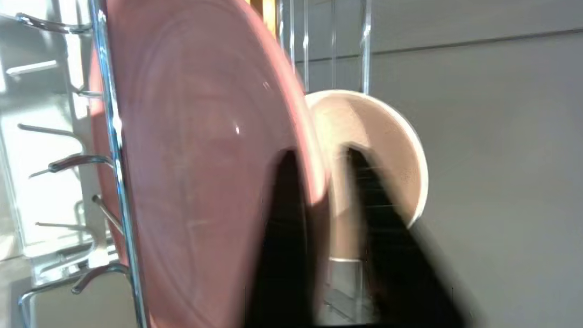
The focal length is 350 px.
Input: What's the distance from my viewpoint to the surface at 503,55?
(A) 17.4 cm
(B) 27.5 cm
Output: (B) 27.5 cm
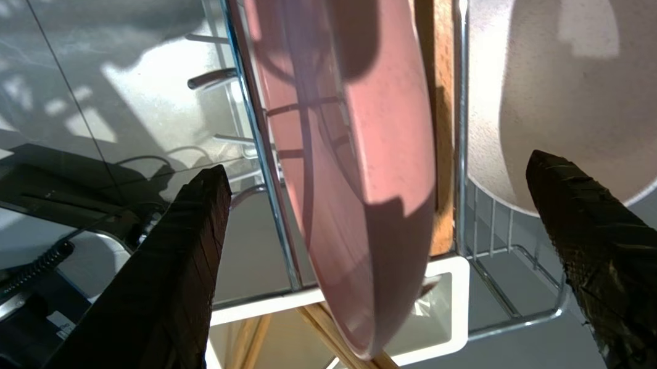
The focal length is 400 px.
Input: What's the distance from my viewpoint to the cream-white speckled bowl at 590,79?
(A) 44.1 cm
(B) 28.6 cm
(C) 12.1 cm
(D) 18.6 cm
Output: (D) 18.6 cm
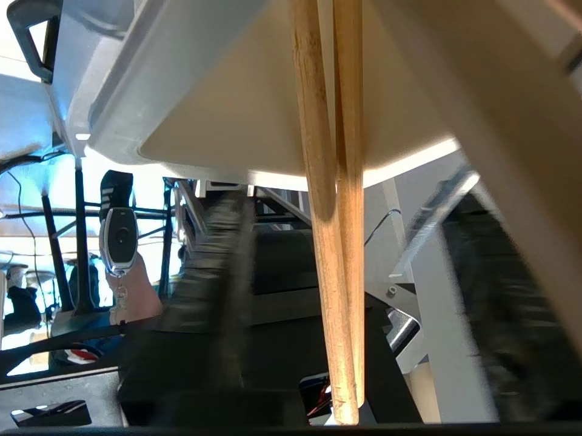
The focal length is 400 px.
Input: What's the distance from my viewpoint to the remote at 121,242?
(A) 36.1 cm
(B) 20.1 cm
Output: (A) 36.1 cm
